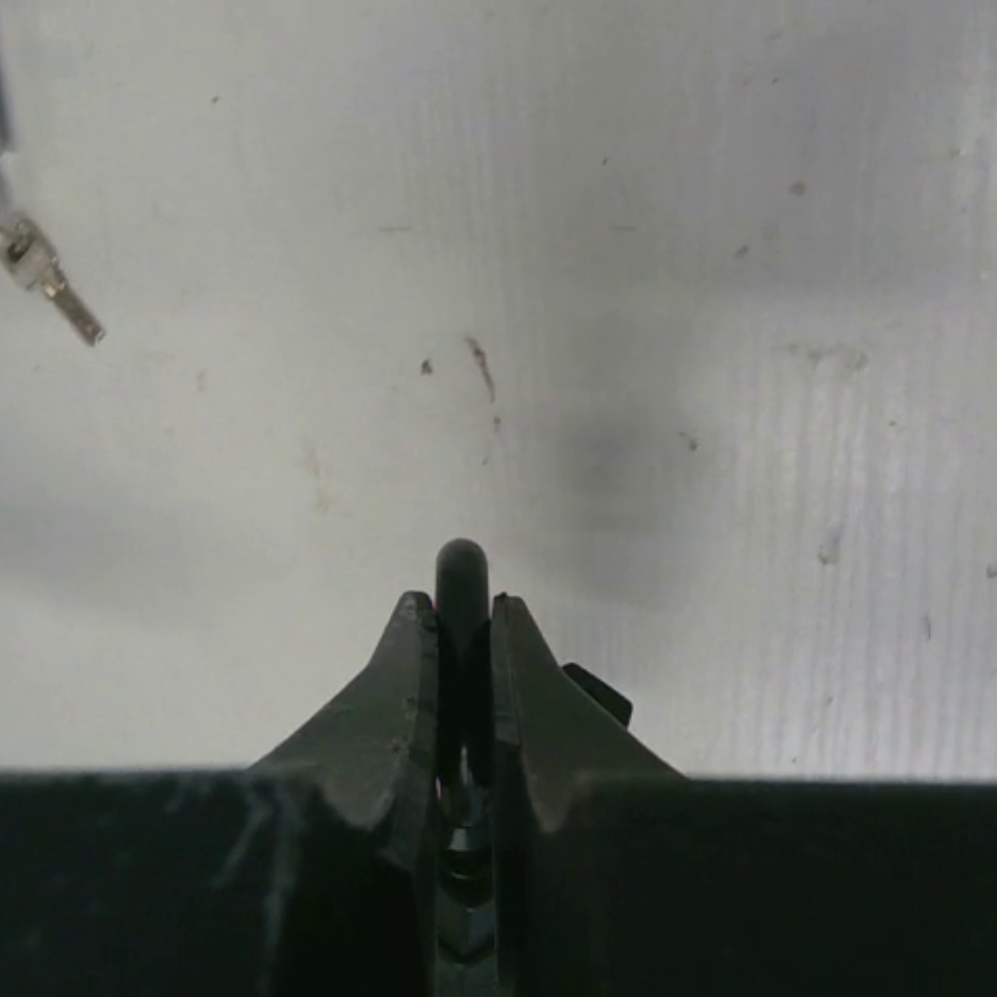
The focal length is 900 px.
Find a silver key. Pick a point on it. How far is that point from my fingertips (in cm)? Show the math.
Where the fingertips would meet: pixel (471, 613), depth ≈ 14.9 cm
Silver key: pixel (34, 264), depth ≈ 27.4 cm
Ahead = object depth - fingertip depth = 27.4 - 14.9 = 12.5 cm
Right of the fingertips ≈ -13.6 cm
Down from the fingertips ≈ -9.2 cm
Distance = √(ahead² + right² + down²) = √(12.5² + (-13.6)² + (-9.2)²) = 20.6 cm
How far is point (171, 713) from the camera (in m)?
0.360
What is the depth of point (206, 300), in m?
0.257
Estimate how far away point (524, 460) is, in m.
0.240
